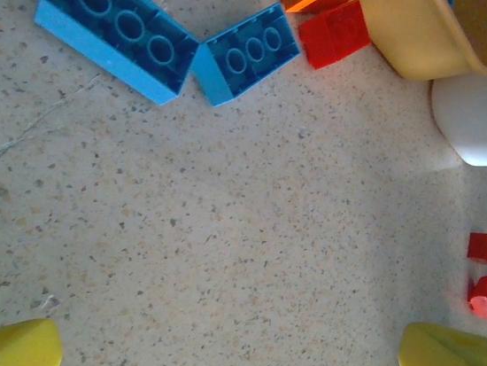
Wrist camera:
Cropping slivers off the image's upper edge, which object is lost sooner, the red lego @ column 484, row 248 or the blue brick @ column 130, row 37?
[1] the blue brick
[2] the red lego
1
Tapping the blue brick @ column 130, row 37 on its left side as the camera sees it: will that move the blue brick @ column 130, row 37 away from the red lego @ column 484, row 248?
[1] yes
[2] no
2
Hauling the red lego @ column 484, row 248 over to the blue brick @ column 130, row 37, which side of the red lego @ column 484, row 248 is the leading side, right or left?
[1] right
[2] left
2
If the blue brick @ column 130, row 37 and the red lego @ column 484, row 248 were towed in a line straight toward the camera, would the red lego @ column 484, row 248 be in front?
[1] yes
[2] no
2
